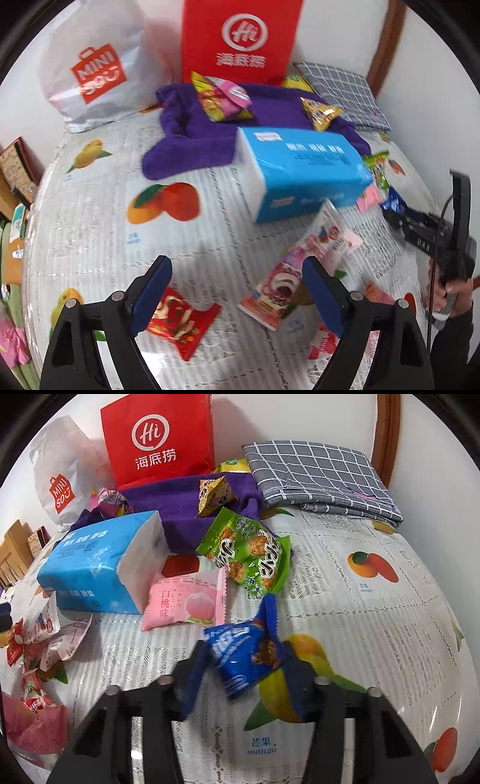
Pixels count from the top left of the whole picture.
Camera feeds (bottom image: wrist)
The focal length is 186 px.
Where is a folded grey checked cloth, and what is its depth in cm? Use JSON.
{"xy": [321, 475], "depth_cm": 29.2}
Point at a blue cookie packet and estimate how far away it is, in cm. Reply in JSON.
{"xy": [246, 653], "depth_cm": 11.0}
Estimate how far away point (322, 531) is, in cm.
22.5
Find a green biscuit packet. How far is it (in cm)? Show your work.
Position in the image: (250, 557)
Edges: (204, 534), (286, 576)
Apparent size = √((286 − 204)² + (576 − 534)²) = 92 px
True size ≈ 7.8 cm
Distance = focal length × true size / apparent size = 186 × 7.8 / 92 = 15.8 cm
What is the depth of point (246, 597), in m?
0.155
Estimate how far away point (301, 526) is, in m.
0.230
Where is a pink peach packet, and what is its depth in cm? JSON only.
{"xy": [184, 604], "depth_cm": 12.7}
